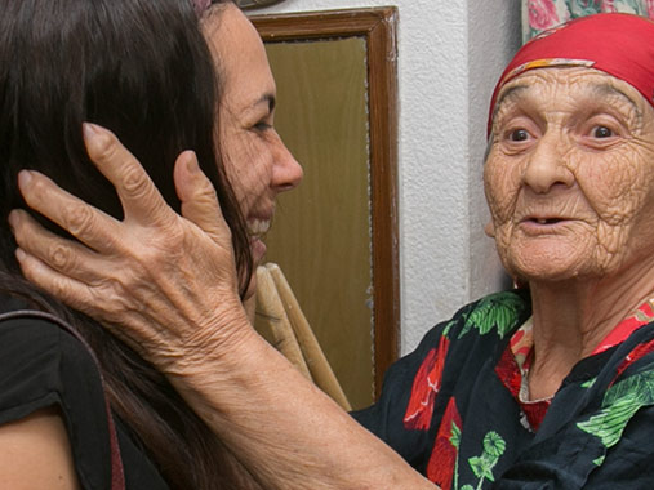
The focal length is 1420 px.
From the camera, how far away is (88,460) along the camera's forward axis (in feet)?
2.99

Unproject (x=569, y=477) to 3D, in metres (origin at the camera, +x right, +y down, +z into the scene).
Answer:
(0.20, 0.19, 1.17)

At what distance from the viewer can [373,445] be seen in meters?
1.19

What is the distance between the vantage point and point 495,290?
210cm

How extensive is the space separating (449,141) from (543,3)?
0.23m

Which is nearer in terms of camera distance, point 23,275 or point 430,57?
point 23,275

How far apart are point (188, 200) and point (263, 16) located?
107cm

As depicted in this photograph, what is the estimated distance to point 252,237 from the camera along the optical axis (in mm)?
1256

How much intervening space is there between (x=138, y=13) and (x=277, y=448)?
1.24ft

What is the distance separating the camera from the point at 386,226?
204 cm

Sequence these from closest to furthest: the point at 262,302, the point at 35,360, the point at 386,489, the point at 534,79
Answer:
1. the point at 35,360
2. the point at 386,489
3. the point at 534,79
4. the point at 262,302

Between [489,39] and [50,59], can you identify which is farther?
[489,39]

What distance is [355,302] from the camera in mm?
2100

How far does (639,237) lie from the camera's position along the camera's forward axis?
1.36m

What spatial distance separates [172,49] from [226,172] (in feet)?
0.58

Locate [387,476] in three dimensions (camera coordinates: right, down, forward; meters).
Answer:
(0.05, 0.19, 1.18)

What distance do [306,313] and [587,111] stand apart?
0.88m

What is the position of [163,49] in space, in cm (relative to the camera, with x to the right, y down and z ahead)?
(-11, -14, 101)

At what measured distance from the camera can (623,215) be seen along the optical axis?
1334 millimetres

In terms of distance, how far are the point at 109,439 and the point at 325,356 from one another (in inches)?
48.4

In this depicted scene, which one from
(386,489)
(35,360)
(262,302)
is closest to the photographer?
(35,360)

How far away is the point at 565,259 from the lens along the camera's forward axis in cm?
136
